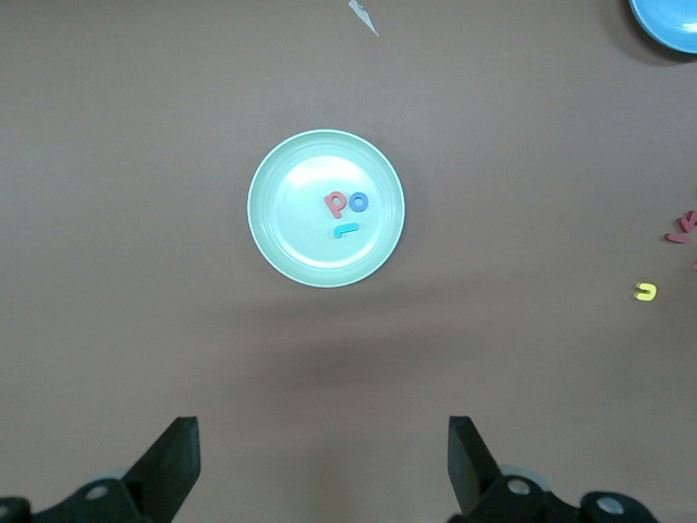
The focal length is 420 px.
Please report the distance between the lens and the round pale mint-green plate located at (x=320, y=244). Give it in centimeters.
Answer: 55.5
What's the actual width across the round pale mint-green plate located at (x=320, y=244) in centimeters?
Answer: 19.8
